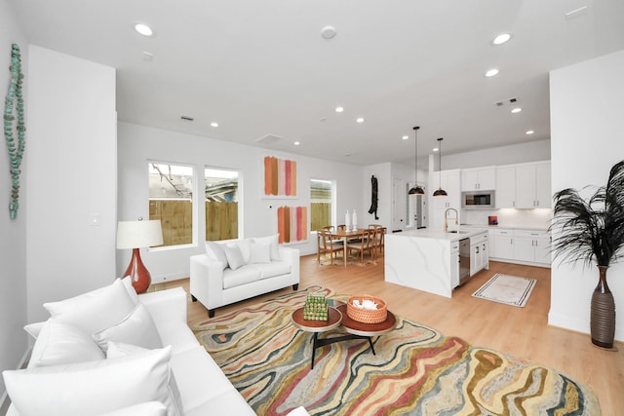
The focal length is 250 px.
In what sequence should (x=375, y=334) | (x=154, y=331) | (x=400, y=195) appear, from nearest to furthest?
(x=154, y=331)
(x=375, y=334)
(x=400, y=195)

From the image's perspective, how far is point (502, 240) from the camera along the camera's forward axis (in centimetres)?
565

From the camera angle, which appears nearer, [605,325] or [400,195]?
[605,325]

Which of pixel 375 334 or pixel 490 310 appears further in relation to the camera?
pixel 490 310

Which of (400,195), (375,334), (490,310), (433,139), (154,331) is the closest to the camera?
(154,331)

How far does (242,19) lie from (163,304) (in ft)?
7.86

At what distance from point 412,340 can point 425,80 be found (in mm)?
2843

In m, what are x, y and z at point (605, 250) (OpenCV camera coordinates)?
(2.77, 0.40, 2.36)

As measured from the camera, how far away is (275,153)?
615 cm

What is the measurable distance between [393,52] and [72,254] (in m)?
3.63

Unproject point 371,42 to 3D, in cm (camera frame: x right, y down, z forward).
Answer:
(53, -146, 221)

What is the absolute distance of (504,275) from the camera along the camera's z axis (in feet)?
15.4

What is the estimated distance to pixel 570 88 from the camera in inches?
105

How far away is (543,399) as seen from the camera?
5.83 feet

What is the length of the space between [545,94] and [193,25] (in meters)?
4.27

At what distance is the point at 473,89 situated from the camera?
3.13 meters

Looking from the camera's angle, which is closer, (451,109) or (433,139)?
(451,109)

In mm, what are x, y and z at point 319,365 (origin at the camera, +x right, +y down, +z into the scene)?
(63, 1357, 2152)

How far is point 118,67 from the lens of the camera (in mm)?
2637

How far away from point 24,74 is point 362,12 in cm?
291

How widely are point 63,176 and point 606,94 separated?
538cm

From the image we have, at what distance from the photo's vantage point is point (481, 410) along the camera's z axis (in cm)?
169

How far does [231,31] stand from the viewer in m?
2.09
